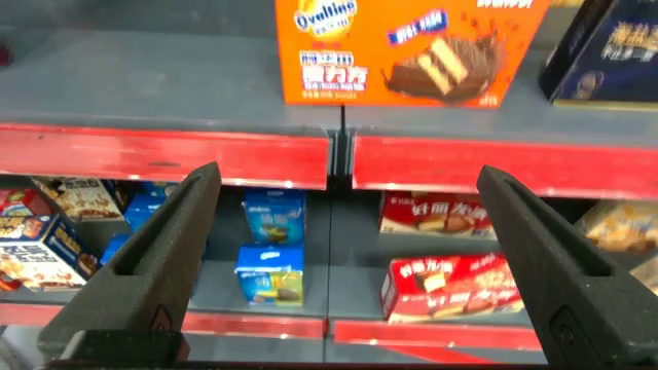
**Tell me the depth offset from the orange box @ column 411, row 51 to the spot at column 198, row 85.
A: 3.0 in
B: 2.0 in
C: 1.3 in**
B: 2.0 in

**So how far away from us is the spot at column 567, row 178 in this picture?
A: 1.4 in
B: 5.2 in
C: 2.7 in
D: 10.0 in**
D: 10.0 in

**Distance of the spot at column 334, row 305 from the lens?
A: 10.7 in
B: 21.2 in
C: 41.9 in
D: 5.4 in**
B: 21.2 in

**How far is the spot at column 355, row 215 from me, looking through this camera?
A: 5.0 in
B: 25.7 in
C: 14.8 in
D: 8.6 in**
B: 25.7 in

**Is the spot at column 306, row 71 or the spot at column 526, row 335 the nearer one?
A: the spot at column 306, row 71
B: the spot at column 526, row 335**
A: the spot at column 306, row 71

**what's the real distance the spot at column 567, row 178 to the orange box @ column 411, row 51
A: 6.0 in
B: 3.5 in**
A: 6.0 in

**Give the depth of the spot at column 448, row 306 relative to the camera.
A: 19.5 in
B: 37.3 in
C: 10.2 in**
A: 19.5 in

